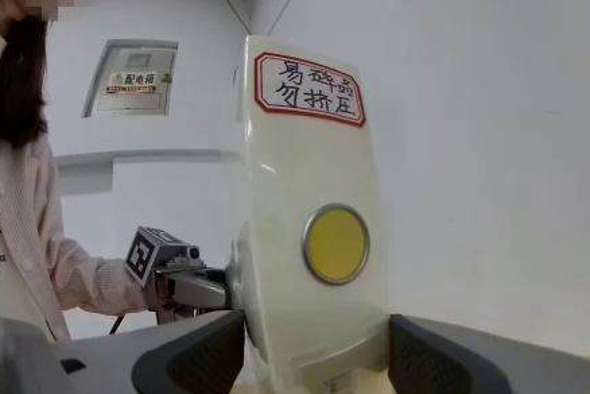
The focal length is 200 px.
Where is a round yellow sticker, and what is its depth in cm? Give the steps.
Position in the image: (336, 243)
Edge pixels: (318, 279), (352, 211)
Apparent span = sqrt((352 - 318)^2 + (279 - 211)^2) = 76 px
Physical span: about 3.5 cm
Depth = focal length * physical span / apparent span = 200 * 3.5 / 76 = 9.2 cm
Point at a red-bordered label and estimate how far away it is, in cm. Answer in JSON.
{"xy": [310, 88], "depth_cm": 9.3}
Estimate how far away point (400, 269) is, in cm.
42.6
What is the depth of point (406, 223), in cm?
41.2
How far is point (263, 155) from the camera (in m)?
0.08
